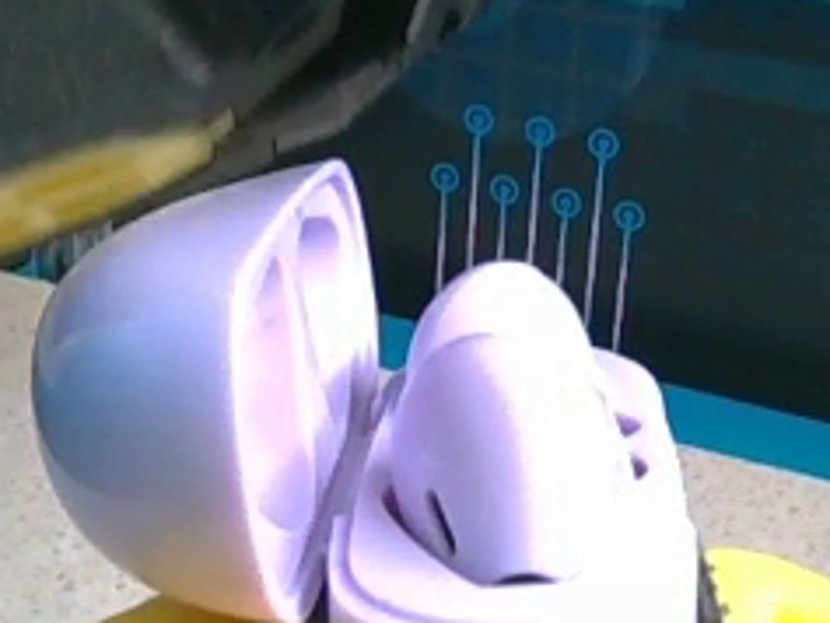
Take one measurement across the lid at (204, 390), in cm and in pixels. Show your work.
Physical size ≈ 2.4 cm
Opposite edges: (204, 194), (204, 607)
Size in the image = 607 - 194 = 413 px
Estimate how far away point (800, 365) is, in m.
0.742
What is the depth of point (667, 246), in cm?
74.9
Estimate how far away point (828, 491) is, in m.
0.671
